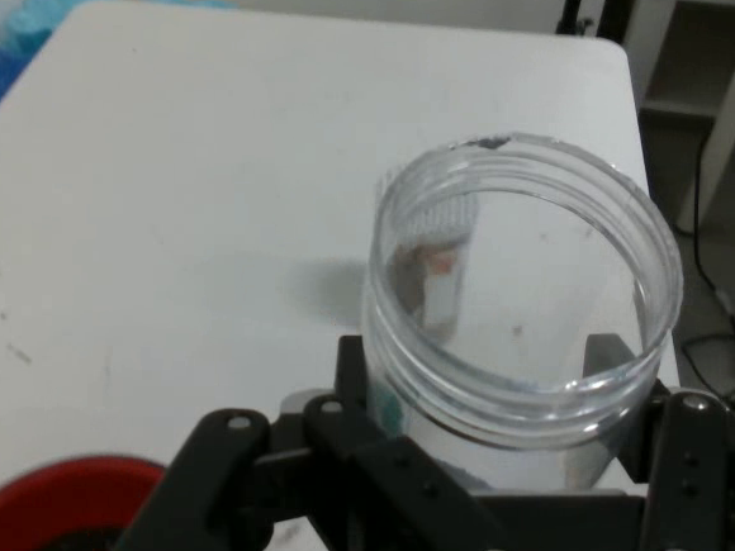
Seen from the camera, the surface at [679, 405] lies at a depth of 14.1 cm.
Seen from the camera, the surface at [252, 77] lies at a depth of 75.7 cm.
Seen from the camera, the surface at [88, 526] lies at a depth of 42.5 cm.
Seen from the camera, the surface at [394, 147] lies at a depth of 68.8 cm.
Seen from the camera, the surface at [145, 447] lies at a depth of 48.4 cm.
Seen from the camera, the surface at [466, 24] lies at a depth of 118.9 cm.
